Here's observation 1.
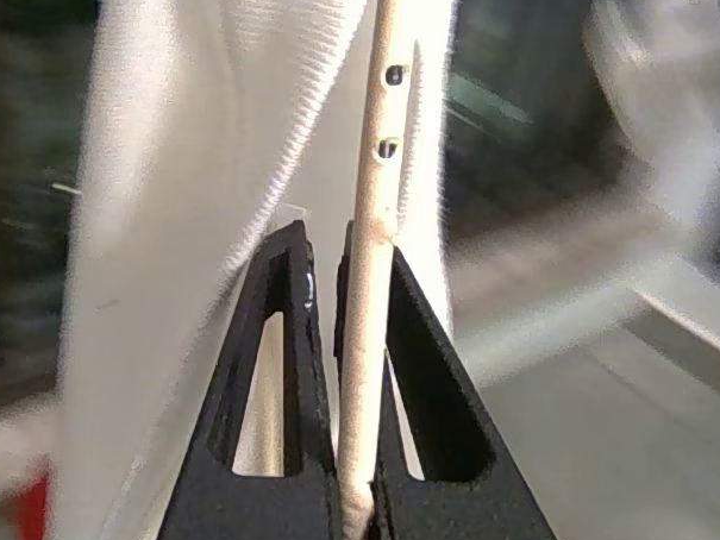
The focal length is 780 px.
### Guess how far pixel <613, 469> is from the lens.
1.25 m

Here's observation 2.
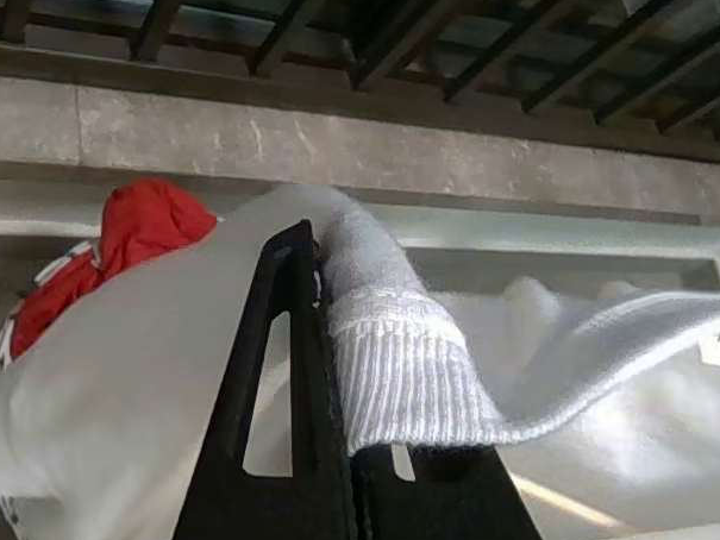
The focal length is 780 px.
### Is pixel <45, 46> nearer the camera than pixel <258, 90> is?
Yes

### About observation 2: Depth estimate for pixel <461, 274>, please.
1.28 m

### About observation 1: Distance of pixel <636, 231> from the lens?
1.40 m

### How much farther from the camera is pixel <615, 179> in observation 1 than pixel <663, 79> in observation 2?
0.34 m

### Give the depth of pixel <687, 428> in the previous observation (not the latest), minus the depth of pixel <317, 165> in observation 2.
0.49 m

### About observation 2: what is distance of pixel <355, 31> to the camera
0.88 m

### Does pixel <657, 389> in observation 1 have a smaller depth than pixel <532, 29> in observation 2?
No

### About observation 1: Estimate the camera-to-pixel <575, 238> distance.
1.33 m

